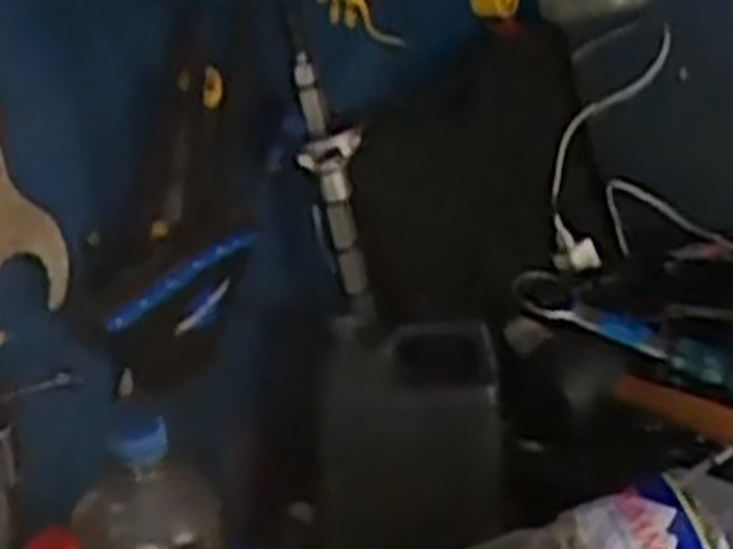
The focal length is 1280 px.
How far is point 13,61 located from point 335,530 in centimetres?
41.9

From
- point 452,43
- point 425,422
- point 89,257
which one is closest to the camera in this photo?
point 89,257

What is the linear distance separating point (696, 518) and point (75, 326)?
37.8 centimetres

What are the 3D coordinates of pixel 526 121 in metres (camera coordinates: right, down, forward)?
(0.140, -0.134, 1.116)

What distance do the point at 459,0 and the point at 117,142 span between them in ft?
1.535

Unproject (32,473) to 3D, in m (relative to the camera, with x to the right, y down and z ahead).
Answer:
(-0.178, 0.106, 0.688)

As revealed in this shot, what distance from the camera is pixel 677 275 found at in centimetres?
110.6

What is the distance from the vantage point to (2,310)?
0.681 metres

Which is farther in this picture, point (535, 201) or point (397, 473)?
point (535, 201)

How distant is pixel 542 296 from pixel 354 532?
23.0 centimetres

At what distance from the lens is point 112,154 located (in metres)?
0.719

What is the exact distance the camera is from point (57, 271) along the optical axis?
0.703 m

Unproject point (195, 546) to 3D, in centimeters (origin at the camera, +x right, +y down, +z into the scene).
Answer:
(-8.6, 13.7, 65.1)

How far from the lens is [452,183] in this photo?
103.8 centimetres

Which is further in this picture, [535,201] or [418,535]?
[535,201]

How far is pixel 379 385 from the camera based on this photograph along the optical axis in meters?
0.874

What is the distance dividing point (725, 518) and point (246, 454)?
12.86 inches

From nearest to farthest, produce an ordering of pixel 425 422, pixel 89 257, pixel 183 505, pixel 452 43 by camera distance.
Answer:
pixel 183 505 → pixel 89 257 → pixel 425 422 → pixel 452 43

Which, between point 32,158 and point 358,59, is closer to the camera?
point 32,158

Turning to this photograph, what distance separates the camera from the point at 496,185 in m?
1.056

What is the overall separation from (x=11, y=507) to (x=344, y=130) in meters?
0.317

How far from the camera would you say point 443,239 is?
3.320 feet

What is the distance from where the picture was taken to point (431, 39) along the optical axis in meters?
1.038
